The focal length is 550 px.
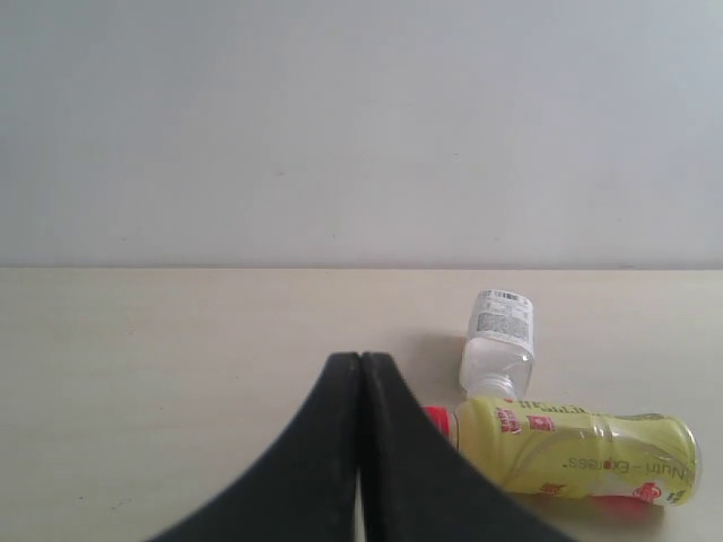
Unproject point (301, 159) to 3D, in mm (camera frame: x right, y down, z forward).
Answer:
(-72, -106, 681)

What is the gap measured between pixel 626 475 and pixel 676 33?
0.608 meters

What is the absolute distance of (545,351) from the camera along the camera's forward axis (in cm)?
60.9

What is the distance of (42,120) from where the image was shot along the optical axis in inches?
23.22

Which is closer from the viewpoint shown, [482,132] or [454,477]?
[454,477]

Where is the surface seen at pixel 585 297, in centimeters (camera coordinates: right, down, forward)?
(30.9, 7.0, 76.4)

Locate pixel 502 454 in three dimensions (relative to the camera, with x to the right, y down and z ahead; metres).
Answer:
(0.096, 0.140, 0.377)

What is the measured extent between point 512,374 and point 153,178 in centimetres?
44.7

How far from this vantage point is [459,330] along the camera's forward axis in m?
0.628

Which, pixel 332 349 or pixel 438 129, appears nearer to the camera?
pixel 332 349

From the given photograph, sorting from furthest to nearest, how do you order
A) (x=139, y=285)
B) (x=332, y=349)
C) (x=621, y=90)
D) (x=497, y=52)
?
(x=621, y=90) → (x=497, y=52) → (x=139, y=285) → (x=332, y=349)

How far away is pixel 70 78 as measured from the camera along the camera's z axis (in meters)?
0.579

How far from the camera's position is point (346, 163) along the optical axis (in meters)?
0.699

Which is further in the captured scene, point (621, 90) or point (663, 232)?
point (663, 232)

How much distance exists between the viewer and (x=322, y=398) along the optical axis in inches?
3.70

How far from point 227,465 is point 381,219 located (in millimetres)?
418

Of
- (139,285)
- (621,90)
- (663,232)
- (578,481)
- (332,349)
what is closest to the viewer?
(578,481)

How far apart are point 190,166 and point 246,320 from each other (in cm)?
19.8

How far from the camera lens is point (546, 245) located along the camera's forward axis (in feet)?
2.755

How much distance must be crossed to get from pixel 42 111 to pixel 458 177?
494 millimetres

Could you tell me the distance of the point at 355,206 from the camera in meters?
0.728

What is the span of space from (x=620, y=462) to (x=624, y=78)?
0.547m

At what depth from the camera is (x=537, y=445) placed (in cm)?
38.2
